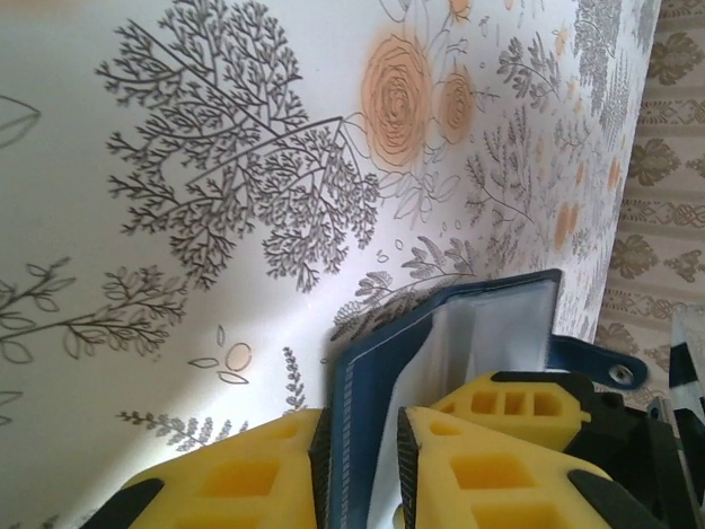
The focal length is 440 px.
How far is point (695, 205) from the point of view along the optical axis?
60.5 centimetres

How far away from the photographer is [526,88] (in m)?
0.228

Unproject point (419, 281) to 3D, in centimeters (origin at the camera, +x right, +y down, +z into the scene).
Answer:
(2.6, 0.7, 17.3)

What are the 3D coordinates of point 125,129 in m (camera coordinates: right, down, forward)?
(-0.039, -0.023, 0.076)

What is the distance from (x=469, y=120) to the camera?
0.182 m

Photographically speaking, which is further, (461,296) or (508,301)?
(508,301)

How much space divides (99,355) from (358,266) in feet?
0.253

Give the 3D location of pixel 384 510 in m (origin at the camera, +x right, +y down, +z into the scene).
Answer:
(0.013, 0.101, 0.179)

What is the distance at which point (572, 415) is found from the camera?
6.31 inches

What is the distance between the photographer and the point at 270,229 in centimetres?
10.7

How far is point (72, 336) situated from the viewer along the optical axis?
75 mm

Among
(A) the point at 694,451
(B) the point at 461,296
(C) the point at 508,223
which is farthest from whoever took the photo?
(C) the point at 508,223

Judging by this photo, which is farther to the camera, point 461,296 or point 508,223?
point 508,223

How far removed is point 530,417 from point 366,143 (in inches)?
4.62

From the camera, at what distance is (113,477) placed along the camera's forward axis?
0.282 ft

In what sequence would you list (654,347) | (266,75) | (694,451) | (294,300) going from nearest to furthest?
(266,75)
(294,300)
(694,451)
(654,347)

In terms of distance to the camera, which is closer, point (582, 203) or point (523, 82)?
point (523, 82)

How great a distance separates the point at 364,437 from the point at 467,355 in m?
0.074

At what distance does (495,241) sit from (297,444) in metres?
0.186

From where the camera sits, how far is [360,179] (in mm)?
131

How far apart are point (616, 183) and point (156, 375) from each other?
0.593 metres

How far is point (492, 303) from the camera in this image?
0.677 ft

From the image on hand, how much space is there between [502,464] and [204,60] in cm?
9.0
